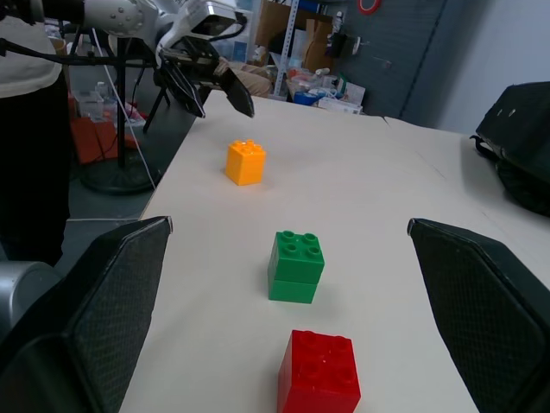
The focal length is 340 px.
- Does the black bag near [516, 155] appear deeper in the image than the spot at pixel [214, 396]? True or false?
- true
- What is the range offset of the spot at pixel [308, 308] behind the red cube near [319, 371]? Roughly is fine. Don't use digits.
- eight centimetres
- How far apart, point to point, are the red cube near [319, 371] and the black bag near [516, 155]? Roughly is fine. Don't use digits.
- forty-four centimetres
